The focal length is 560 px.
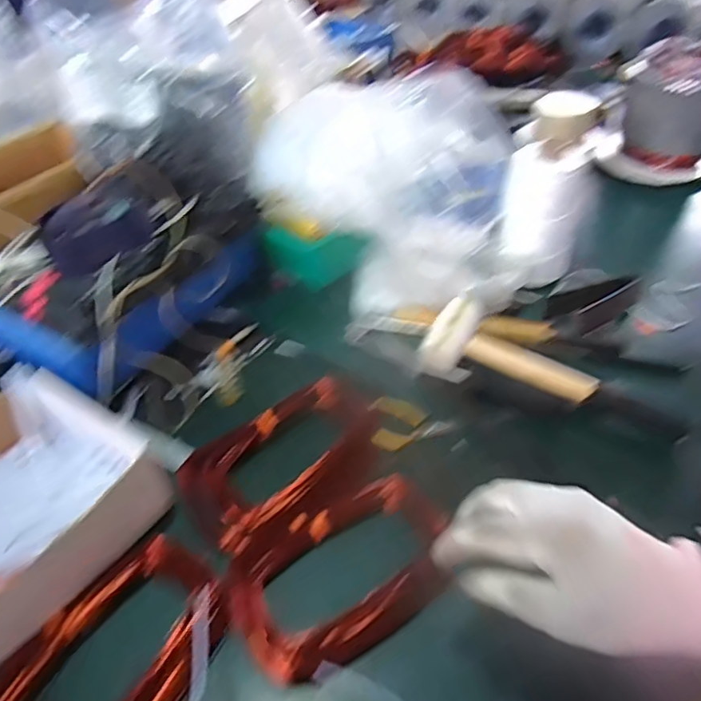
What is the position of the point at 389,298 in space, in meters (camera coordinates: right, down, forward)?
(0.047, -0.064, 0.676)

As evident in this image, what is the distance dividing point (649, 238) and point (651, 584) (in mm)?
797

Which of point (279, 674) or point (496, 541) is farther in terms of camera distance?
point (279, 674)

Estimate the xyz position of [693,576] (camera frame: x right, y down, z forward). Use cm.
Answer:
(18.8, 12.4, 30.9)

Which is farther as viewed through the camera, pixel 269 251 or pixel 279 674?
pixel 269 251

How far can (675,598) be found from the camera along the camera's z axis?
0.301 metres

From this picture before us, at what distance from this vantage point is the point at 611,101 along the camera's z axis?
3.925ft

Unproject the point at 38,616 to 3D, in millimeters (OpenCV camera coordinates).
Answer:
(-241, 205, 442)

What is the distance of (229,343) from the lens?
654 mm

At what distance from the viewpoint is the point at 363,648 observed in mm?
407

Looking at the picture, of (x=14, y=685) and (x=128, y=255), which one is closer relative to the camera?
(x=14, y=685)

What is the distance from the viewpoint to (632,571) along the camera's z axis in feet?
1.017

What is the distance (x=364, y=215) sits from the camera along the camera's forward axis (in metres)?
0.628

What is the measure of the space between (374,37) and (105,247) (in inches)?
45.37

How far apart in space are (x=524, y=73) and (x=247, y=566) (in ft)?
4.092

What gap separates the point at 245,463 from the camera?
53.2 centimetres

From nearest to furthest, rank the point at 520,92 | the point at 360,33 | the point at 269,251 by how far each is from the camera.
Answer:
1. the point at 269,251
2. the point at 520,92
3. the point at 360,33

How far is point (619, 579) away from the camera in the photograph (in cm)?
31.1

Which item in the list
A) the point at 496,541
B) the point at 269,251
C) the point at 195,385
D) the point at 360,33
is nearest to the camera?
the point at 496,541

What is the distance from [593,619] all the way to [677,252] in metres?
0.829

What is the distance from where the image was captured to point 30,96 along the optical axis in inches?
42.26

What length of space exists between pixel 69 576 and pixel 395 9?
170.4 cm

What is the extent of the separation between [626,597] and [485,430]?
0.806 feet
